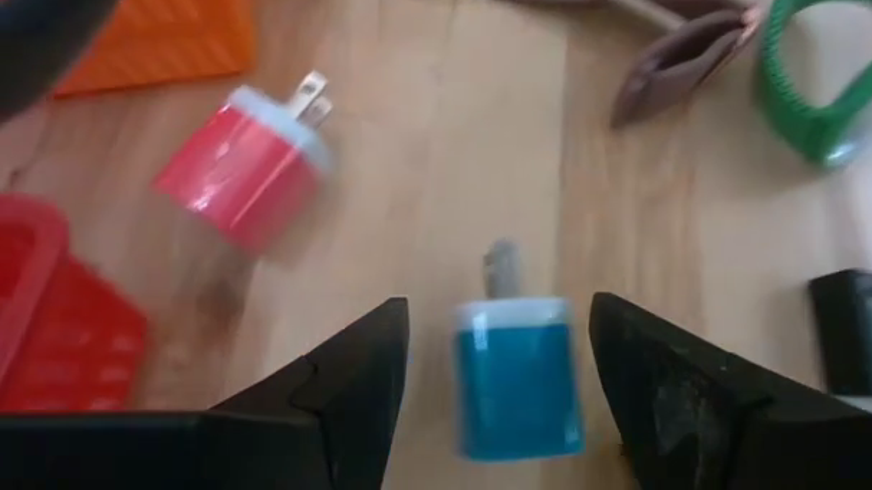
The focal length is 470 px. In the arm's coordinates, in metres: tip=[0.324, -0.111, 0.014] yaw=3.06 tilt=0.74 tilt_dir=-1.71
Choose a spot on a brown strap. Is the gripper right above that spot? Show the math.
Brown strap: pixel (697, 49)
Spot straight below the gripper: (505, 317)
Error right in the image ≈ 0.064 m
Error up in the image ≈ 0.086 m
Image right, in the arm's axes = (cos(yaw), sin(yaw)) = (cos(3.06), sin(3.06)) = (-0.997, 0.082)
Image up, in the arm's axes = (-sin(yaw), cos(yaw)) = (-0.082, -0.997)
Move = error right * image right + error up * image up = 0.064 * (-0.997, 0.082) + 0.086 * (-0.082, -0.997) = (-0.071, -0.080) m
Goal = tip + move = (0.324, -0.111) + (-0.071, -0.080) = (0.253, -0.191) m
Distance to move = sqrt((-0.071)^2 + (-0.080)^2) = 0.107 m
Lined up (within 0.02 m)? 0.107 >= 0.02, so no
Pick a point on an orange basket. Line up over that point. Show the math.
Orange basket: pixel (177, 36)
Spot straight below the gripper: (505, 317)
Error right in the image ≈ -0.091 m
Error up in the image ≈ 0.078 m
Image right, in the arm's axes = (cos(yaw), sin(yaw)) = (cos(3.06), sin(3.06)) = (-0.997, 0.082)
Image up, in the arm's axes = (-sin(yaw), cos(yaw)) = (-0.082, -0.997)
Move = error right * image right + error up * image up = -0.091 * (-0.997, 0.082) + 0.078 * (-0.082, -0.997) = (0.084, -0.085) m
Goal = tip + move = (0.324, -0.111) + (0.084, -0.085) = (0.408, -0.196) m
Distance to move = sqrt(0.084^2 + (-0.085)^2) = 0.120 m
Lined up to begin with (within 0.02 m)? 0.120 >= 0.02, so no
